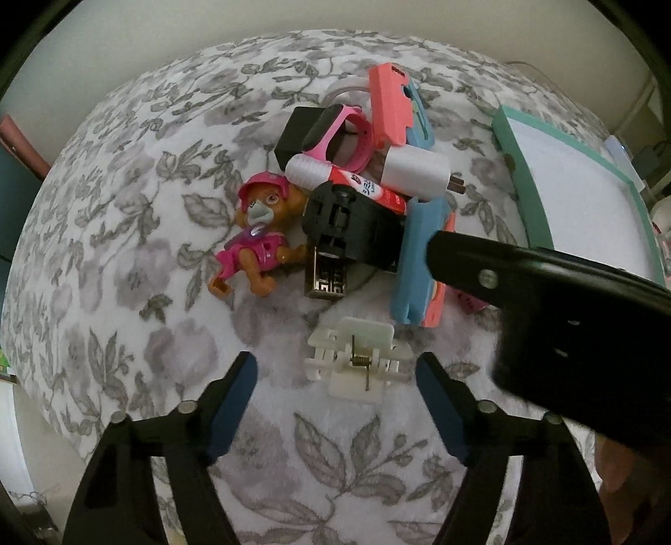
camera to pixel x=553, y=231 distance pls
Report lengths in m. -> about 0.160 m
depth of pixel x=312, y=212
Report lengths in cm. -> about 11.8 cm
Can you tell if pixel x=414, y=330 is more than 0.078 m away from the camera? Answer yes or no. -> yes
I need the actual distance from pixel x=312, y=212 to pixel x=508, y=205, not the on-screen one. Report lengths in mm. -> about 167 mm
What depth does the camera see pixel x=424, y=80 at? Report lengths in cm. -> about 21.9 cm
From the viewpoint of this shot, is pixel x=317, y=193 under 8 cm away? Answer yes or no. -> no
